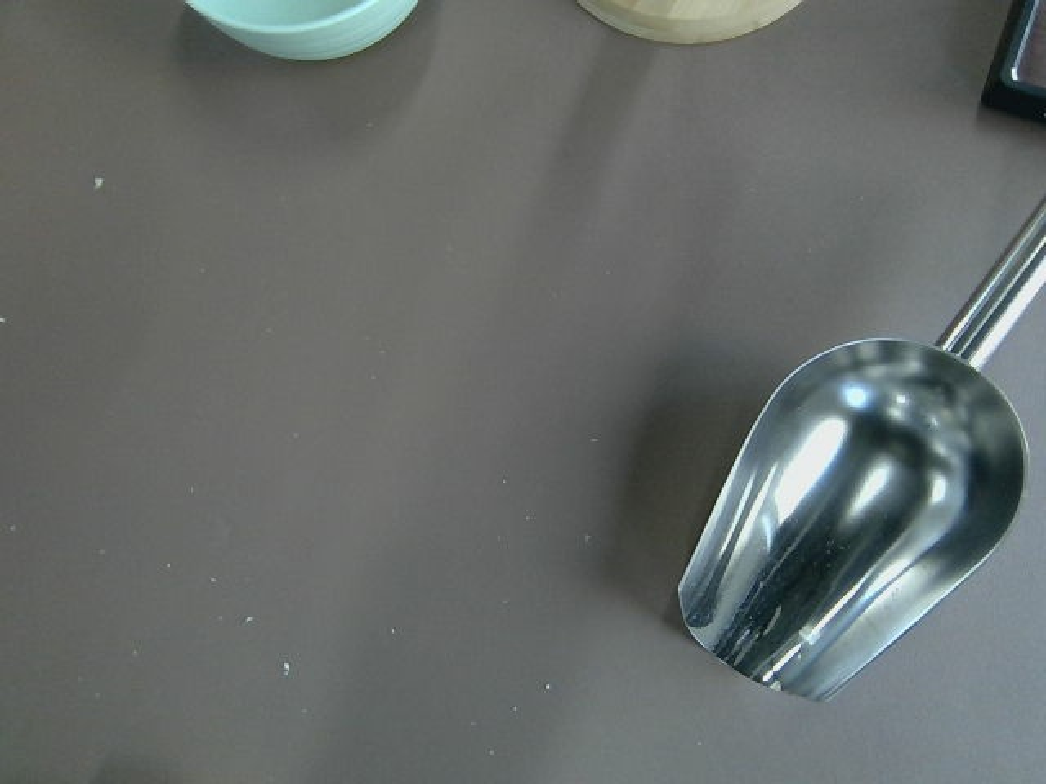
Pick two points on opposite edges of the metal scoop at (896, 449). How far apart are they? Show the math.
Real size ~ 9.4 cm
Edges: (815, 357), (988, 554)
Size in the image = sqrt((988 - 815)**2 + (554 - 357)**2) = 262 px
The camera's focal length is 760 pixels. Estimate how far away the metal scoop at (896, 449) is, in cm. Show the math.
Distance = focal length * real size / size in the image = 760 * 9.4 / 262 = 27.3 cm
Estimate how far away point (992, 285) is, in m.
0.28
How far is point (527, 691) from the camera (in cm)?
31.4
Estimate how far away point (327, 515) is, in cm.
33.5
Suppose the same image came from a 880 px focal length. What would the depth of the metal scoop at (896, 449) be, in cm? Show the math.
Distance = focal length * real size / size in the image = 880 * 9.4 / 262 = 31.6 cm
